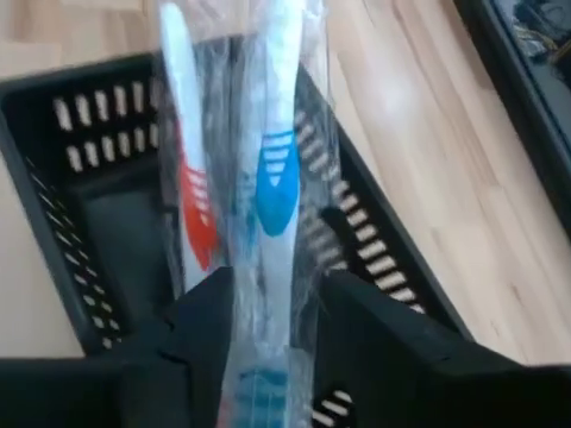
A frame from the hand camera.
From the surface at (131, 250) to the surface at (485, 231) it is 20.2 cm.
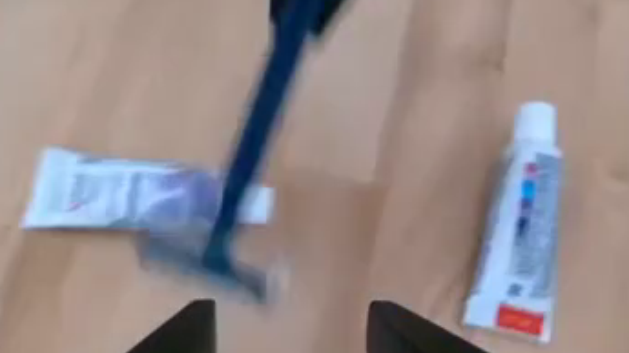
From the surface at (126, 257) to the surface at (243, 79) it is 10.0 cm.
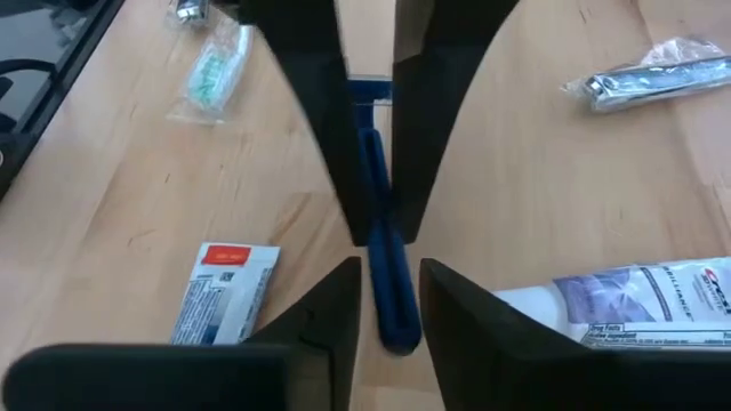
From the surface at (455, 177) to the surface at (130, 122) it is 17.9 cm.
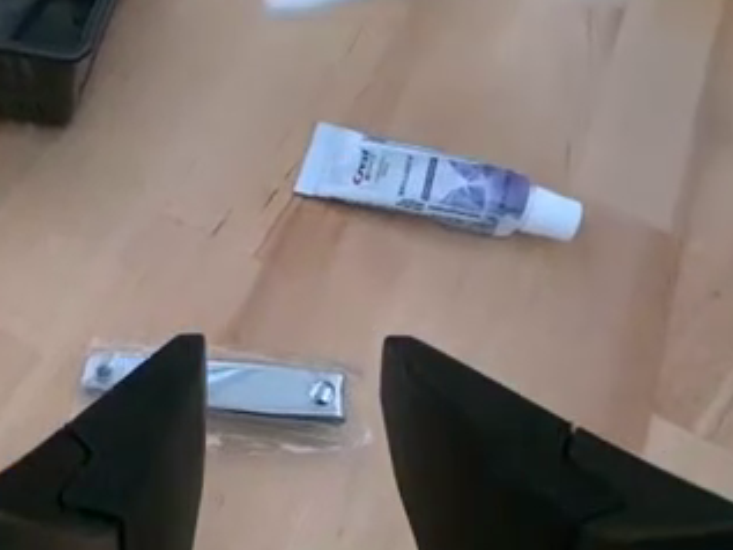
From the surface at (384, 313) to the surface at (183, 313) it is 6.9 cm.
